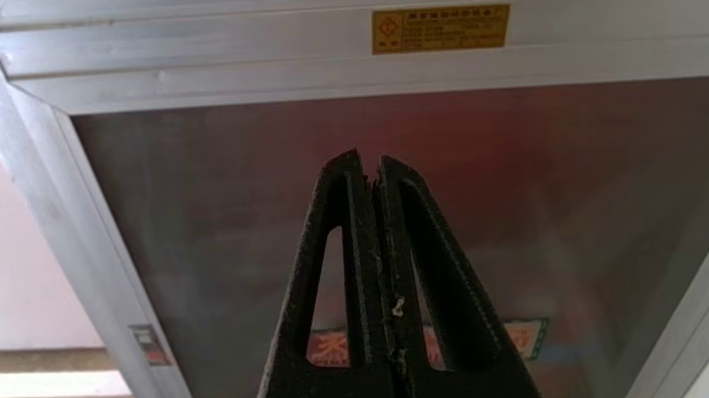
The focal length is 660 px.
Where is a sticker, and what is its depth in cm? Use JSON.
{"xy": [461, 26], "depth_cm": 44.8}
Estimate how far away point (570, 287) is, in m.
0.665
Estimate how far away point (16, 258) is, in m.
0.983
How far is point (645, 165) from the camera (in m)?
0.544
